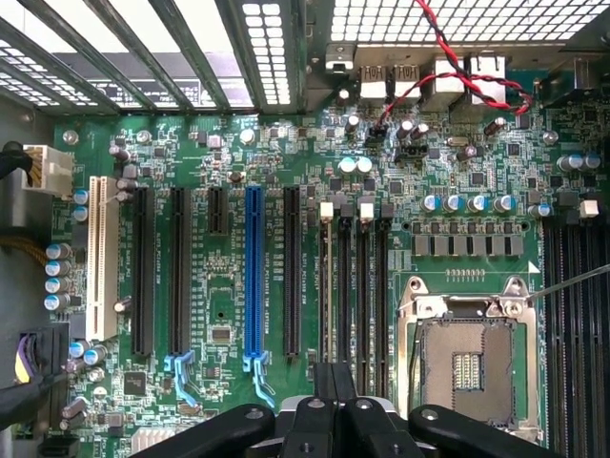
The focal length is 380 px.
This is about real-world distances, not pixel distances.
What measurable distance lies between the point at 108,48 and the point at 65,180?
79mm

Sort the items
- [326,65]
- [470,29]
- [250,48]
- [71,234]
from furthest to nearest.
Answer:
[71,234], [326,65], [470,29], [250,48]

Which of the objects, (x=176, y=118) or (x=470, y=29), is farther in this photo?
(x=176, y=118)

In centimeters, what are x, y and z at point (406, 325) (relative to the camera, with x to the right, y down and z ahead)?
(5.6, 5.1, 20.5)

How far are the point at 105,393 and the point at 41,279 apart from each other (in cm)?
7.2

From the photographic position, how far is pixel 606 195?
8.20 inches

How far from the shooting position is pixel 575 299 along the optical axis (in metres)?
0.204

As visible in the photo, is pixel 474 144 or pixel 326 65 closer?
pixel 326 65

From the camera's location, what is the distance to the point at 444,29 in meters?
0.165

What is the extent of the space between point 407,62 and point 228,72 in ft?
0.322

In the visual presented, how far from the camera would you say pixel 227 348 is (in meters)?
0.206

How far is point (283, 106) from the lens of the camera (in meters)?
0.202

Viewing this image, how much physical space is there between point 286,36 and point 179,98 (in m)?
0.083

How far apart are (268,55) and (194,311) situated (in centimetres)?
13.6

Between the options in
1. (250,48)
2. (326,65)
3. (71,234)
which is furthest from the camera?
(71,234)

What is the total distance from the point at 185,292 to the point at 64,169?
0.303ft

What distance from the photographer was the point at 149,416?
20.4cm

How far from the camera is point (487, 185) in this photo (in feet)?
0.687

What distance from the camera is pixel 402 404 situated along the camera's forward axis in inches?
7.97

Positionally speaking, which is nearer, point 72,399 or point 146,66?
point 146,66

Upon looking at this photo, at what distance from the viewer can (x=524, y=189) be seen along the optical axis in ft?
0.686

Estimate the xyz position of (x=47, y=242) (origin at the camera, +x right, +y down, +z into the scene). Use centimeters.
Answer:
(-14.3, 0.5, 20.6)

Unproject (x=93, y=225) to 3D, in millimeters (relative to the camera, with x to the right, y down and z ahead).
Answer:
(-110, -4, 195)
